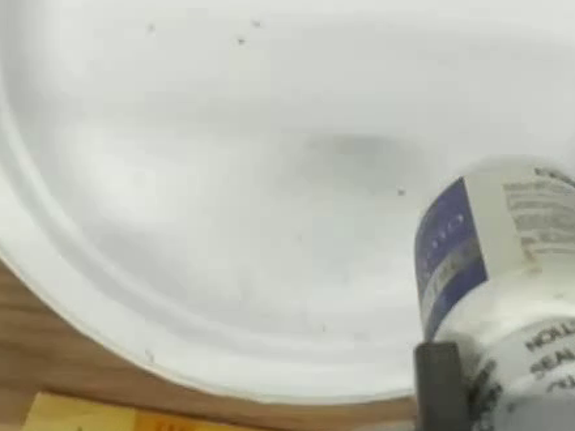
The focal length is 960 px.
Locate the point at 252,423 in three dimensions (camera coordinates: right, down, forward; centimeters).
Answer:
(-1.2, 7.4, 33.7)

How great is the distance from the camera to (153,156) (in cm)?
29.3

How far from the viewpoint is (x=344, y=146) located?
29.2cm

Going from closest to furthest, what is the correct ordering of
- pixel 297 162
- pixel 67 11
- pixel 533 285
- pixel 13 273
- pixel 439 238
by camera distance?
pixel 533 285, pixel 439 238, pixel 67 11, pixel 297 162, pixel 13 273

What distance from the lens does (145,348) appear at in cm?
30.1

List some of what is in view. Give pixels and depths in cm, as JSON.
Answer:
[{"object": "white pill bottle", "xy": [533, 251], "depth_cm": 17.9}]

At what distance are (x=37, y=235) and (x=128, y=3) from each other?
0.072 meters

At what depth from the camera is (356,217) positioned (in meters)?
0.301

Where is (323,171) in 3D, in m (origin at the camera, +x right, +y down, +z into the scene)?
(0.011, -0.013, 0.295)

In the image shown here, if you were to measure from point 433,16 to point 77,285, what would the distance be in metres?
0.131

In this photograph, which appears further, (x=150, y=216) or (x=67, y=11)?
(x=150, y=216)

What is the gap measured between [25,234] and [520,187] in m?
0.150

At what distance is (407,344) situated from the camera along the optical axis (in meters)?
0.310

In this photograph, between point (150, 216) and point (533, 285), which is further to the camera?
point (150, 216)

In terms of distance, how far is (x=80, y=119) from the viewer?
0.287m

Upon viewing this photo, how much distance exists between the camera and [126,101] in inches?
11.25

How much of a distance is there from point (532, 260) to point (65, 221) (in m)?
0.159

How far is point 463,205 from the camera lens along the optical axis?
0.207 meters
